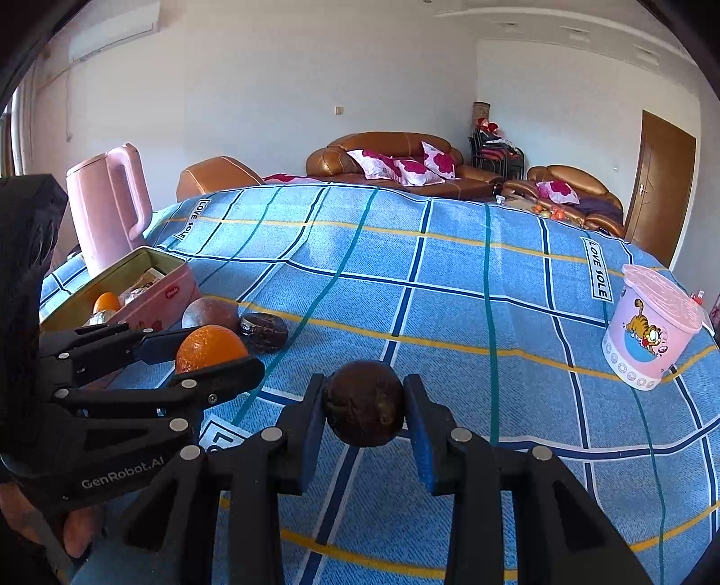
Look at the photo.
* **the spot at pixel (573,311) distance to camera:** 233 mm.
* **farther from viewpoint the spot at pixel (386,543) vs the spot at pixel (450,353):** The spot at pixel (450,353).
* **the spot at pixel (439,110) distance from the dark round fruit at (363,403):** 3894 mm.
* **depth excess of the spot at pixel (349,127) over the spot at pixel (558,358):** 2149 mm.
